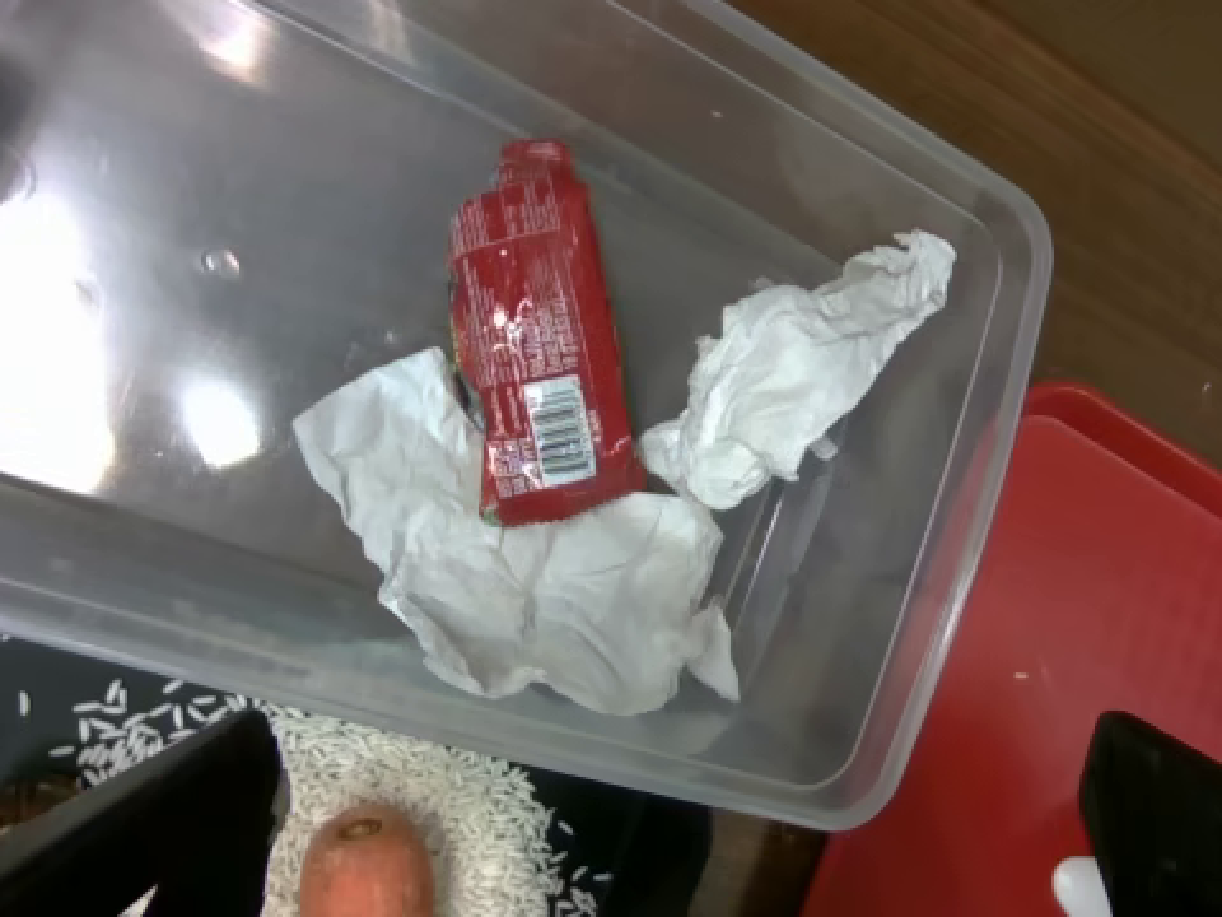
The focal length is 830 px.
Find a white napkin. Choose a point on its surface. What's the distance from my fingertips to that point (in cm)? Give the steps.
Where the fingertips would meet: at (680, 754), depth: about 9.5 cm
White napkin: at (553, 602), depth: about 26.0 cm
Forward = object depth - fingertip depth = 26.0 - 9.5 = 16.5 cm
Right of the fingertips: about -4.1 cm
Down from the fingertips: about 1.1 cm
Distance = sqrt(forward^2 + right^2 + down^2) = sqrt(16.5^2 + (-4.1)^2 + 1.1^2) = 17.0 cm
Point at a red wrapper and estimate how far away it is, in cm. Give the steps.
Location: (530, 319)
Edges: (456, 347), (610, 316)
Size in the image = sqrt((610 - 456)^2 + (347 - 316)^2) = 157 px
Physical size: about 4.8 cm
Depth = focal length * physical size / size in the image = 830 * 4.8 / 157 = 25.4 cm
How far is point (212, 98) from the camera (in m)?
0.251
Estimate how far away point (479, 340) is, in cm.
24.9
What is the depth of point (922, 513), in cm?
24.5
